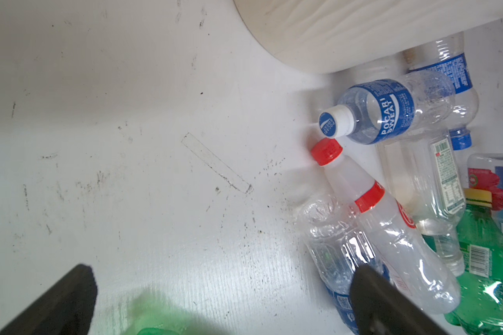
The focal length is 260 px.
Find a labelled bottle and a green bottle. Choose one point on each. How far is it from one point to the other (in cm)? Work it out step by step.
Labelled bottle: pixel (380, 108), depth ≈ 26.0 cm
Green bottle: pixel (482, 313), depth ≈ 30.3 cm
Difference across the image ≈ 26.1 cm
Depth difference = 30.3 - 26.0 = 4.3 cm
Total distance = √(difference across the image² + depth difference²) = √(26.1² + 4.3²) = 26.5 cm
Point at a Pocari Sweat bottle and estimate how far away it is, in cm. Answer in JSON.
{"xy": [440, 55], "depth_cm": 31.7}
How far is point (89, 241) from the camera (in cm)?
22.3
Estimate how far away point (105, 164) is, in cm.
23.2
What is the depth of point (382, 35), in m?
0.201
